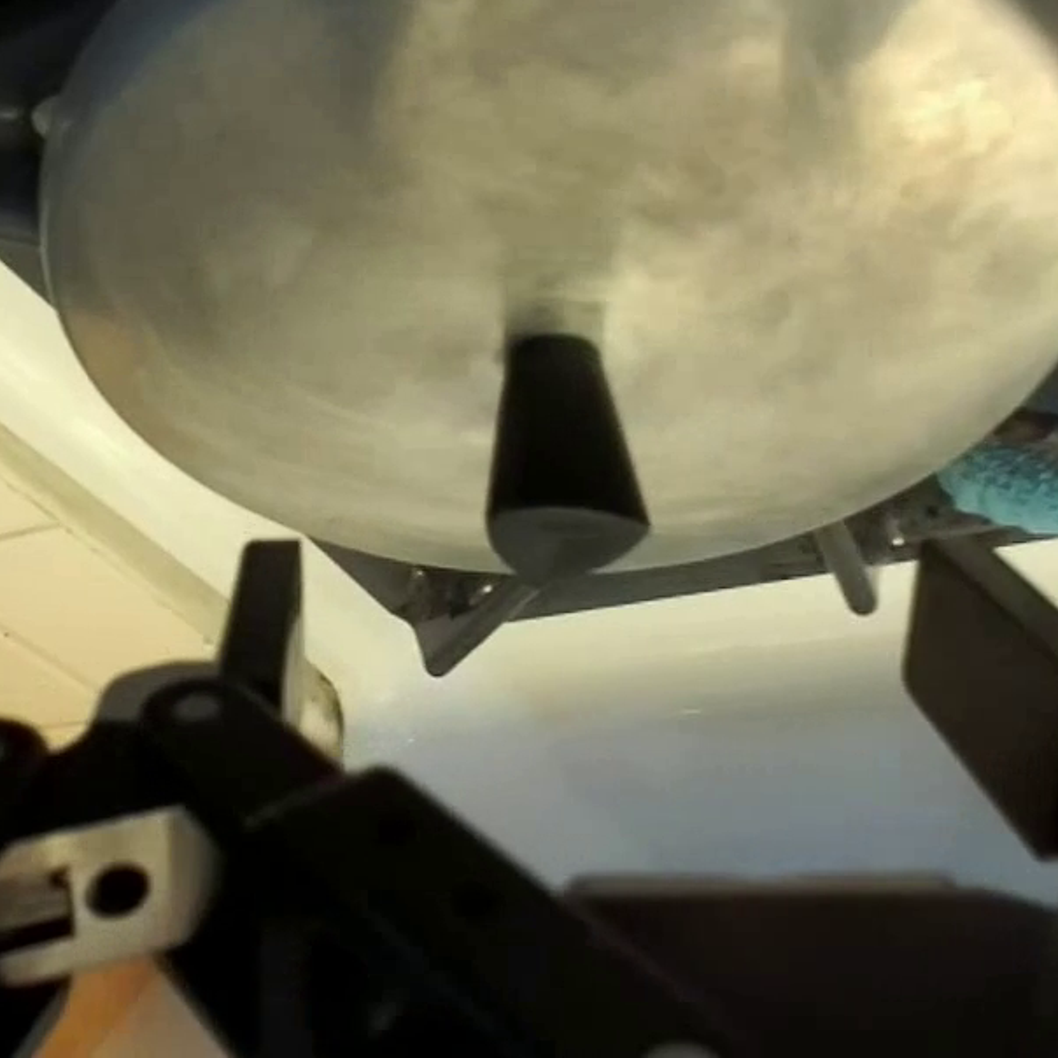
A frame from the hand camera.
width check, the tapered black knob at (x=564, y=445) vs 4.6 cm: is it wider
Write 1 for yes and 0 for no.

0

Estimate depth: the tapered black knob at (x=564, y=445). No need to be exact.

18 cm

How much is the distance from the round metal lid at (x=736, y=148) to the tapered black knob at (x=564, y=445)? No need to be exact.

4 cm

Before I go further, how long is the tapered black knob at (x=564, y=445)? No need to be exact.

4 cm

